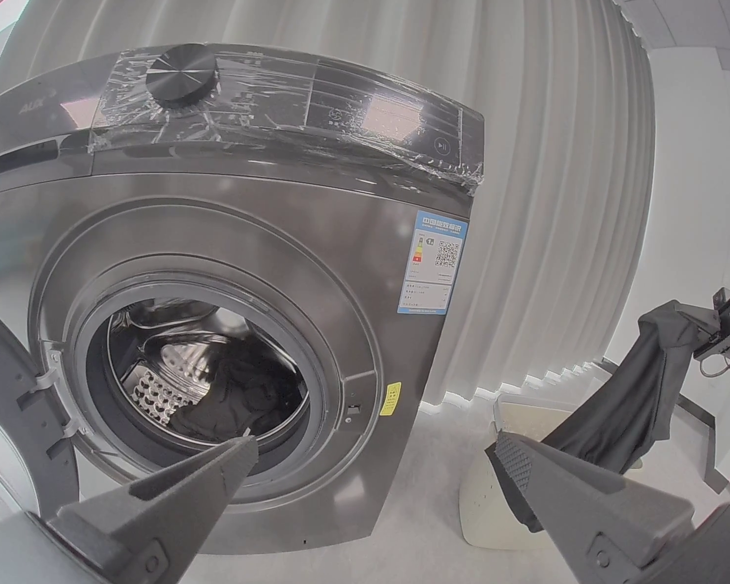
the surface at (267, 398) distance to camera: 47 cm.
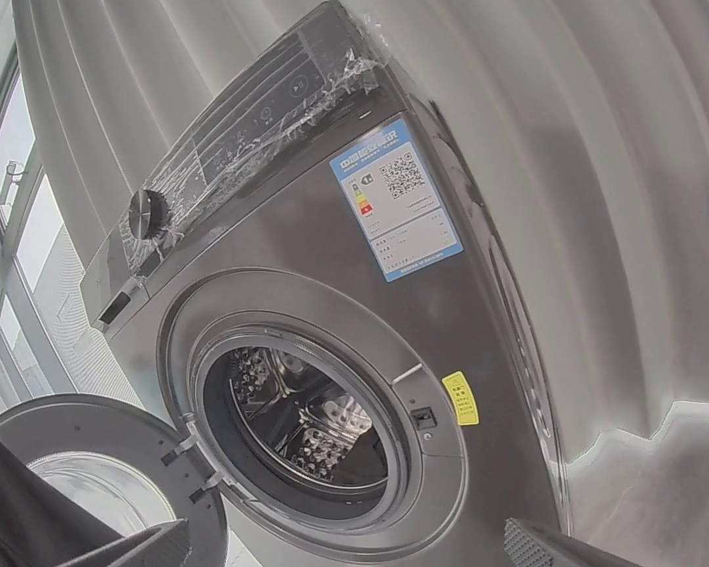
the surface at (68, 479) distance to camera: 33 cm.
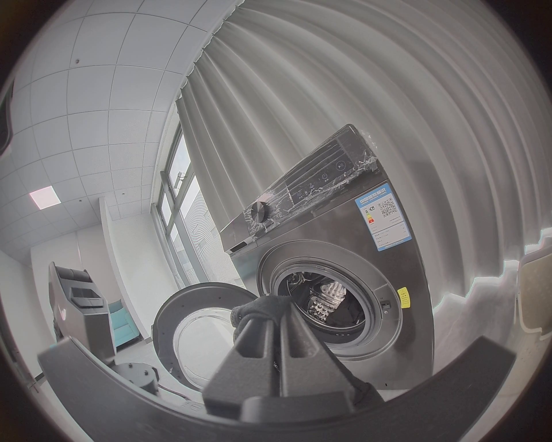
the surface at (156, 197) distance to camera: 306 cm.
